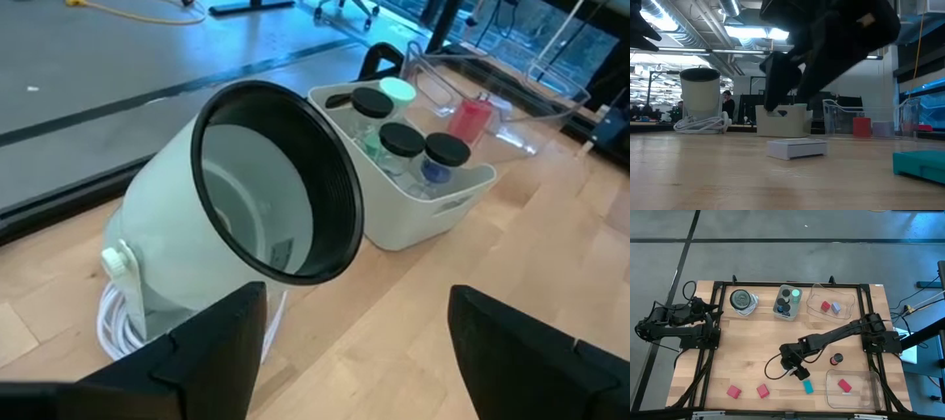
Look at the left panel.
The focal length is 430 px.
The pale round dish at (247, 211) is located 20.7 centimeters from the end effector's fingertips.
